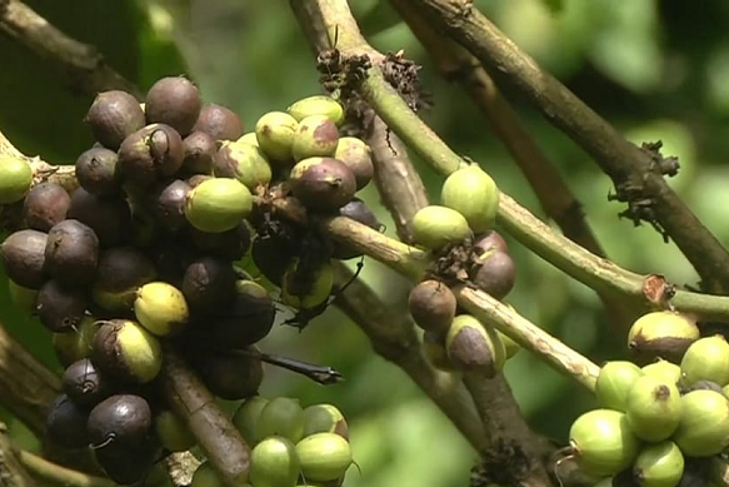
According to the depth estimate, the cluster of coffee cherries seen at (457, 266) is 41.5 cm from the camera.
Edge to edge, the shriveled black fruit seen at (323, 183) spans 1.3 cm.
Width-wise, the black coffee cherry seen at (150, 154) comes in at 1.1 cm.
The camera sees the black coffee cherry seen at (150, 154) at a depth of 40.5 cm.
